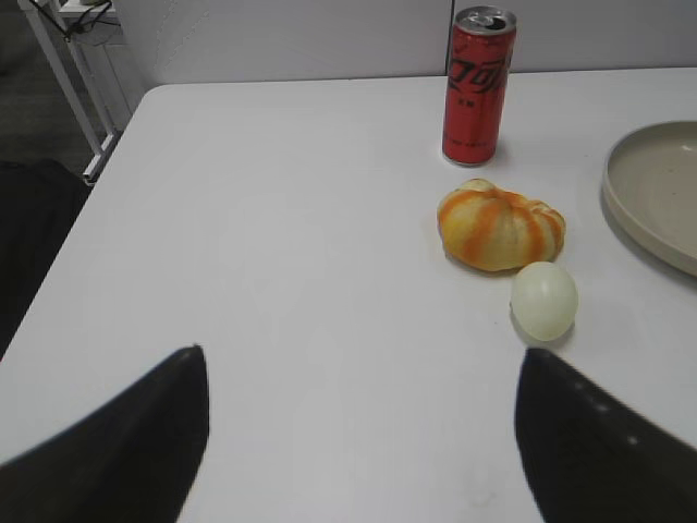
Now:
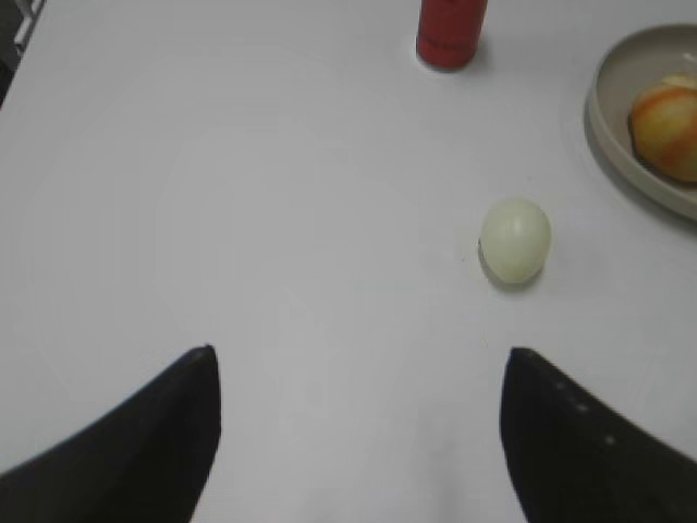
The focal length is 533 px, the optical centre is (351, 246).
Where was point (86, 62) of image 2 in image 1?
[161, 169]
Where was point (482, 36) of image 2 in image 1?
[501, 137]
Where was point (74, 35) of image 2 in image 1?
[152, 149]
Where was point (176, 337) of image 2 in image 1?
[231, 394]
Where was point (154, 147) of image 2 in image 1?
[215, 234]
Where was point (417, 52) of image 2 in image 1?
[443, 152]
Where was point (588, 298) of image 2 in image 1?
[620, 356]
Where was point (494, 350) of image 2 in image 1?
hidden
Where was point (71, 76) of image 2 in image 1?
[147, 180]
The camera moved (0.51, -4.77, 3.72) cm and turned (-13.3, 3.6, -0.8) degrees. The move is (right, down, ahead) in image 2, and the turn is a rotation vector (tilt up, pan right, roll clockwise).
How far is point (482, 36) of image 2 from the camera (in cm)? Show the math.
Same point in image 1: (501, 137)
Lens distortion: small
Corrected for the turn = (501, 137) rotated by (13.3, -3.6, 0.8) degrees = (478, 4)
Shift in y = 4 - 36 = -32 px
Pixels from centre = 4 - 246 = -242 px
Depth = (focal length * move down - pixels from centre * move ahead) / shift = (533 * (-4.77) - (-242) * 3.72) / (-32) = (-2542.41 - (-900.24)) / (-32) = -1642.17 / (-32) = 51.3 cm
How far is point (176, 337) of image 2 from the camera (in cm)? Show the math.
Same point in image 1: (231, 394)
Lens distortion: small
Corrected for the turn = (231, 394) rotated by (13.3, -3.6, 0.8) degrees = (199, 266)
Shift in y = 266 - 337 = -71 px
Pixels from centre = 266 - 246 = 20 px
Depth = (focal length * move down - pixels from centre * move ahead) / shift = (533 * (-4.77) - 20 * 3.72) / (-71) = (-2542.41 - 74.4) / (-71) = -2616.81 / (-71) = 36.9 cm
